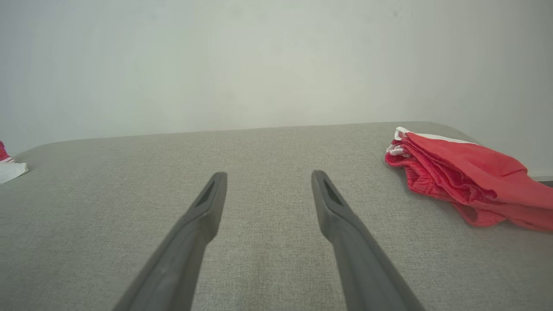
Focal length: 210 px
Could you check if the point at column 104, row 180 is closer to the camera than 20 cm? True or false? False
How much distance separates the camera from the point at column 483, row 100? Around 54.9 cm
From the camera, how far is the point at column 300, row 20? Around 49.2 cm
If you measured from the camera, would the point at column 143, row 254 or the point at column 367, row 96 be closer? The point at column 143, row 254
How far away from the viewer does the point at column 61, row 56 sit? Around 55.6 cm
What depth does the camera see the point at column 203, row 63 at? Around 55.1 cm
